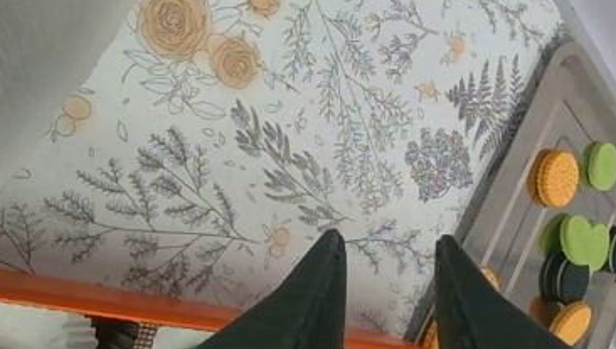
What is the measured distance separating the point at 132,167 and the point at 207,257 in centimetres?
6.6

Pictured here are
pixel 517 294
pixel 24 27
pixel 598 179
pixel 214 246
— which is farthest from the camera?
pixel 598 179

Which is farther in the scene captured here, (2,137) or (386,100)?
(386,100)

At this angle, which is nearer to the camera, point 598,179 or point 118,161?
point 118,161

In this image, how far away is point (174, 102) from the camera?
37.9 cm

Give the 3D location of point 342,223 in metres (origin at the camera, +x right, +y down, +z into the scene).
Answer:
(0.023, 0.030, 0.458)

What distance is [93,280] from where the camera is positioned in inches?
14.35

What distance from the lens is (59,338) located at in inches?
13.60

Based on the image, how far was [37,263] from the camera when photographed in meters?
0.348

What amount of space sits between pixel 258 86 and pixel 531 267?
1.017ft

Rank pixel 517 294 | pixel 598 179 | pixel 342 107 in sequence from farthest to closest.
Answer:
pixel 598 179
pixel 517 294
pixel 342 107

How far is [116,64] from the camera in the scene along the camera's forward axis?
35.8cm

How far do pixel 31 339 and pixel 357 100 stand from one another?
0.741ft

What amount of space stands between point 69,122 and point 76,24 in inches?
8.78

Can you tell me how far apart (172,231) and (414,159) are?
0.182 m

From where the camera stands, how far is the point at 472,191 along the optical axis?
21.03 inches

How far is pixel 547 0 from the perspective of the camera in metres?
0.572

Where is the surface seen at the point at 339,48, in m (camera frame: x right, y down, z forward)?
(0.020, -0.077, 0.442)

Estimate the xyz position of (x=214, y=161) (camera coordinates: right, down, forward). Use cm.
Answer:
(-4.8, -0.8, 39.8)

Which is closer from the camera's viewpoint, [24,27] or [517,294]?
[24,27]

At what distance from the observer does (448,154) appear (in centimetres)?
51.4

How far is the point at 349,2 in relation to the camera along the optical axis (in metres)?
0.443

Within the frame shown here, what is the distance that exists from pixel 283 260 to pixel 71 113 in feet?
0.490
